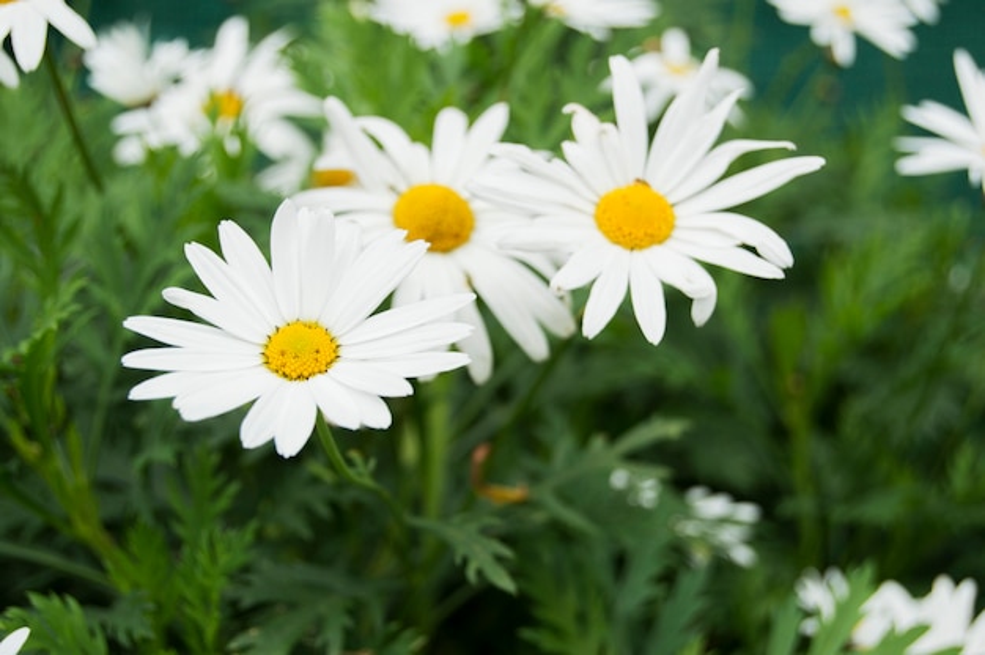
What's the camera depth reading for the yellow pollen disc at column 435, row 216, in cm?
Along the camera's viewing axis, the yellow pollen disc at column 435, row 216 is 32.5 cm out.
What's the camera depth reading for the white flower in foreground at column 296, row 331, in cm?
Along the camera's viewing axis, the white flower in foreground at column 296, row 331 is 29.0 cm out.
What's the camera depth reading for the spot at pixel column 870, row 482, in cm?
Along the camera's viewing axis, the spot at pixel column 870, row 482 is 45.3 cm out.
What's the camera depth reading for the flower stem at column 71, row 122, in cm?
Along the camera's viewing axis, the flower stem at column 71, row 122 is 34.9 cm out.
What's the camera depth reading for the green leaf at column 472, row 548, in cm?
Along the camera's viewing axis, the green leaf at column 472, row 548 is 33.3 cm out.
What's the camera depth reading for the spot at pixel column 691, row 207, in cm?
Along the camera's viewing axis, the spot at pixel column 691, row 207 is 31.8 cm out.
